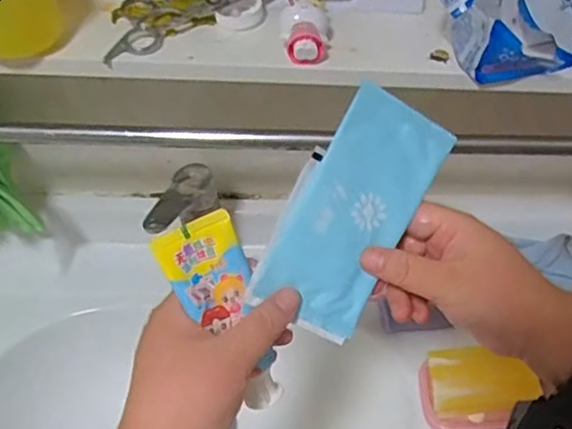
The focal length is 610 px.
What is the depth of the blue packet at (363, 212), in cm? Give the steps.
Endpoints: (411, 108), (297, 323)
Actual size ≈ 14.2 cm
Size in the image = sqrt((411 - 297)^2 + (323 - 108)^2) = 243 px
Distance from the camera = focal length * actual size / size in the image = 610 * 14.2 / 243 = 35.6 cm
